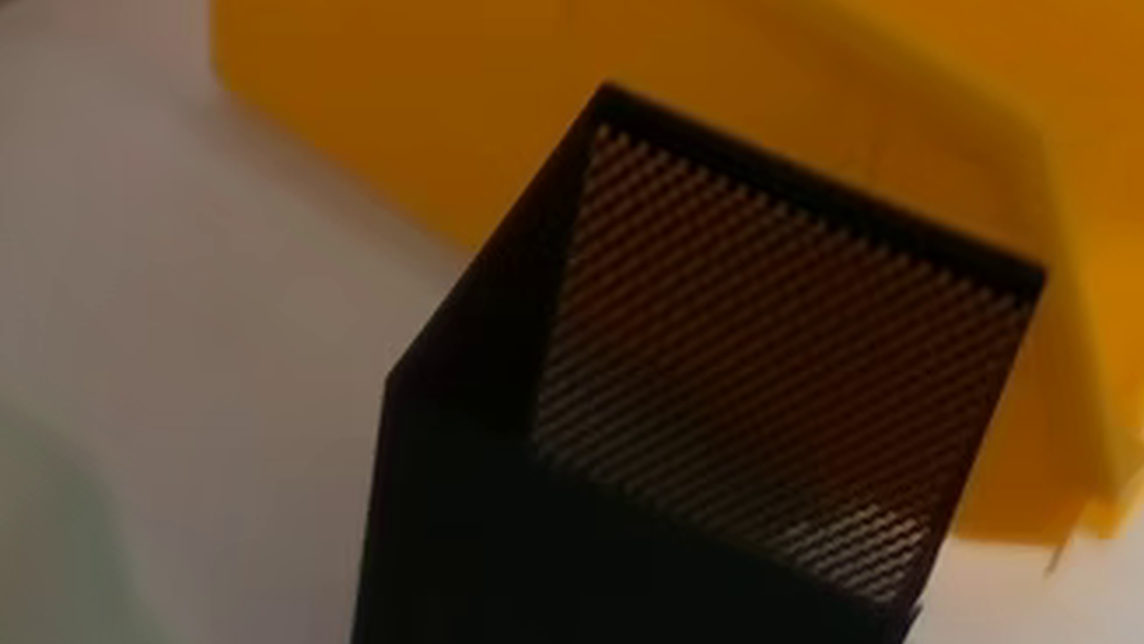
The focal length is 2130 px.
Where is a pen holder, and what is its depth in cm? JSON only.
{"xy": [690, 411], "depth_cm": 34.9}
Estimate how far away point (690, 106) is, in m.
0.36
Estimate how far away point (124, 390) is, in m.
0.39
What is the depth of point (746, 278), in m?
0.33
